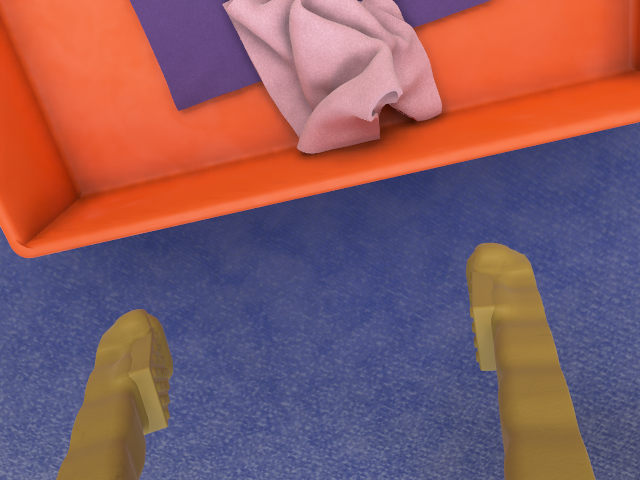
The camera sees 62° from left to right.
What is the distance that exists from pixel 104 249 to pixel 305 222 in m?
0.234

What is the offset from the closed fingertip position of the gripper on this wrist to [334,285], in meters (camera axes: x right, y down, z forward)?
(0.019, 0.032, 0.466)

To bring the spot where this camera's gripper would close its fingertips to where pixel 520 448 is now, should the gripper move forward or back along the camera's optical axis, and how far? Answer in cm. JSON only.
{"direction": "back", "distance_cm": 9.0}

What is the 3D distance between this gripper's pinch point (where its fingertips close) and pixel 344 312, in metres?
0.488

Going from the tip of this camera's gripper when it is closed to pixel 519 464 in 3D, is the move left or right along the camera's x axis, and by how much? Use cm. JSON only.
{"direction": "right", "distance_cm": 3.1}

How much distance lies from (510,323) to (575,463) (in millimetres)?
48

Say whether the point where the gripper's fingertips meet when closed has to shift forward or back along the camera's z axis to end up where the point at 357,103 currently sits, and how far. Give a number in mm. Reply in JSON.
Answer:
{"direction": "forward", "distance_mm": 263}

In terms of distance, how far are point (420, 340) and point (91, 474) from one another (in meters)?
0.608

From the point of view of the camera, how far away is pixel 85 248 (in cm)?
60.8

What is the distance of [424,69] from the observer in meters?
0.516

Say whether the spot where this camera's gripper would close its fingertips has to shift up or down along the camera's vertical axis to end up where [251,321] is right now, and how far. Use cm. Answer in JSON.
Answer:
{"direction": "down", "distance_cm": 7.8}

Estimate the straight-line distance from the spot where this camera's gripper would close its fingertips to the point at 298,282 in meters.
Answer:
0.465

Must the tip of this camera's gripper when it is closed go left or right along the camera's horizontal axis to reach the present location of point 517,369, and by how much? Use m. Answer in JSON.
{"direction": "right", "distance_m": 0.040}

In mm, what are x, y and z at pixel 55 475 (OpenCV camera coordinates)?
(-373, 332, 746)

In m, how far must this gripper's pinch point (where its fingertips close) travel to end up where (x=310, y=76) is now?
0.358

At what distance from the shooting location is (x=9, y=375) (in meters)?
0.675

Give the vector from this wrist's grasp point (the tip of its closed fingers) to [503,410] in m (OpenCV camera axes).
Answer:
(0.034, 0.007, -0.078)

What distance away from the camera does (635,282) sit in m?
0.651

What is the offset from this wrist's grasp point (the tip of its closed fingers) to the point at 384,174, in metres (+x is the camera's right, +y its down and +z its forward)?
(0.055, -0.078, 0.267)

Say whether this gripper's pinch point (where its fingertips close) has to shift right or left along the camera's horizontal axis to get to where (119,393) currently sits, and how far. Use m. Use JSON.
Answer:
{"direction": "left", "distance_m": 0.047}
